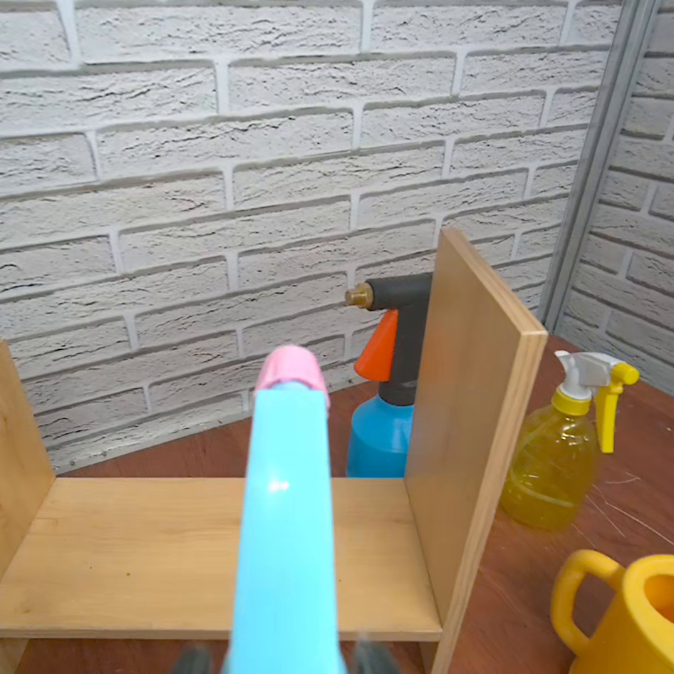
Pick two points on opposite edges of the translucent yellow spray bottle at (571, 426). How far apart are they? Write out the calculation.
Real size ≈ 18.2 cm
Edge pixels: (535, 527), (598, 352)
Size in pixels = √((598 - 535)² + (527 - 352)²) = 186 px
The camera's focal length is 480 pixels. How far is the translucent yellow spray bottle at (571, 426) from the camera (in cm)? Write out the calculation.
Distance from the camera = focal length · real size / size in pixels = 480 · 18.2 / 186 = 47.0 cm
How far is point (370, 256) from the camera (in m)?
0.664
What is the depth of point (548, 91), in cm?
65.2
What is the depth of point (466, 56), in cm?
57.8
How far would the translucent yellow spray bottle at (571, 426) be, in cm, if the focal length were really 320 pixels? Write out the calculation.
Distance from the camera = focal length · real size / size in pixels = 320 · 18.2 / 186 = 31.3 cm
